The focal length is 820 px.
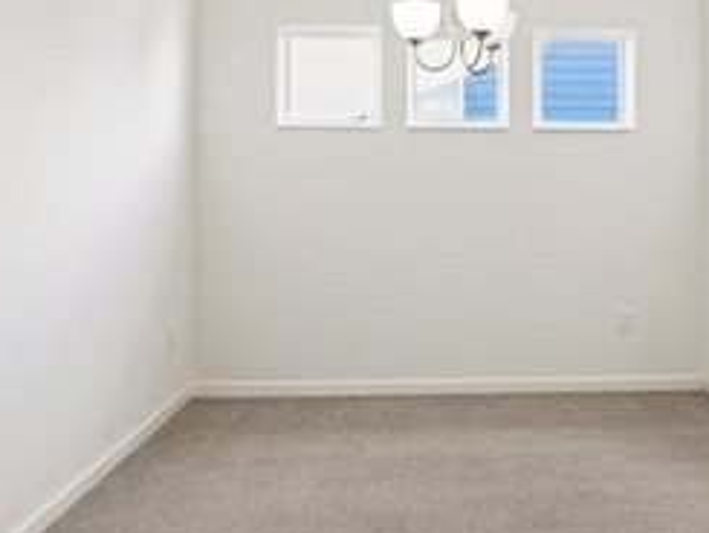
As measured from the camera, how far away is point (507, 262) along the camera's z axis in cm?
491

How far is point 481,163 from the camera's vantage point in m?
4.90

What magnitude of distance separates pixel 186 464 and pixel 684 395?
2.79 m

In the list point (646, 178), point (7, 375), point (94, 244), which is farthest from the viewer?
point (646, 178)

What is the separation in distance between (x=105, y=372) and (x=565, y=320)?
2534 mm

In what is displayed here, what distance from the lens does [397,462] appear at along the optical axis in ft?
12.8

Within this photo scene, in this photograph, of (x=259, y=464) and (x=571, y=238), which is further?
(x=571, y=238)

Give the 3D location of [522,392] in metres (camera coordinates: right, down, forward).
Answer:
(1.03, 0.75, 4.94)

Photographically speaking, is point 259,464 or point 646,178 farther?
point 646,178

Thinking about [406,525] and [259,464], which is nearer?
[406,525]

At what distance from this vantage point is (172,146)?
185 inches

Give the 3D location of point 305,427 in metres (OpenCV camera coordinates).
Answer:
(-0.22, 0.83, 4.53)

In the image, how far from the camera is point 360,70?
16.5 ft

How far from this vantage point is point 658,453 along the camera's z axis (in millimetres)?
3785

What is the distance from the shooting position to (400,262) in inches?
196

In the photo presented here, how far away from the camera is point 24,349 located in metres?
3.18

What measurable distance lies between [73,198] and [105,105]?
51 cm

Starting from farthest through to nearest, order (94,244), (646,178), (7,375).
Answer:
(646,178) > (94,244) > (7,375)

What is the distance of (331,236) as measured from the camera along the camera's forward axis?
198 inches

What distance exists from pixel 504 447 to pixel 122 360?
1.83m

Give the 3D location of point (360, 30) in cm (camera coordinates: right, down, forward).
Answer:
(6, -143, 496)

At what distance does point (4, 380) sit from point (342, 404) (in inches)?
87.8

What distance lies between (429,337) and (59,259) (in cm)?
228
